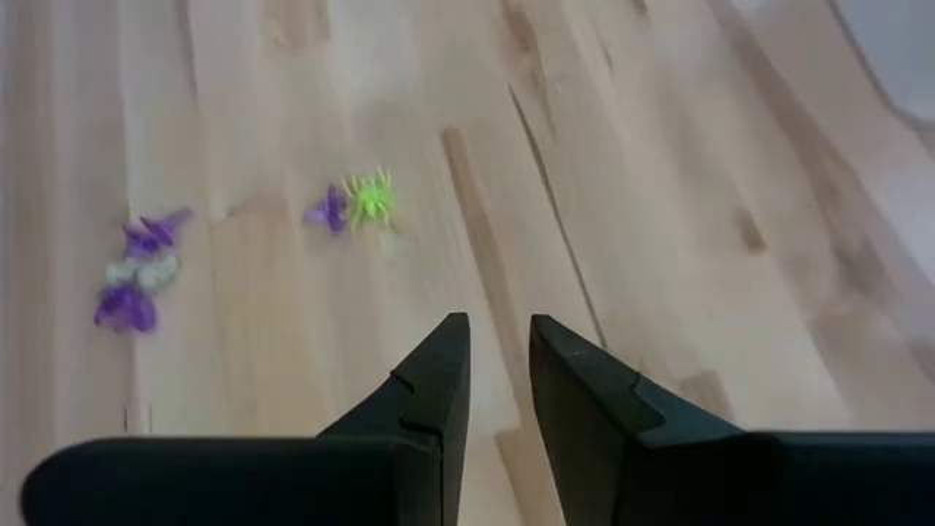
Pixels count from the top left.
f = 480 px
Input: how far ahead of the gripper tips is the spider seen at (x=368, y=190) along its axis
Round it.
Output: 15 centimetres
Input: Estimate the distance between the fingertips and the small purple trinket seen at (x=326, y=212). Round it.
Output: 17 centimetres
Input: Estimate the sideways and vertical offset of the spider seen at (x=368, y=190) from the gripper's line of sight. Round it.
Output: Left: 6 centimetres, up: 0 centimetres
